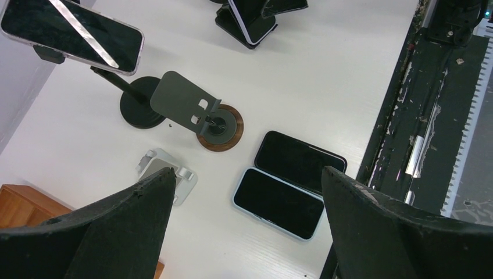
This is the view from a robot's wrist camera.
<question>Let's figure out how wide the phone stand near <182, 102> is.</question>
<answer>67 mm</answer>
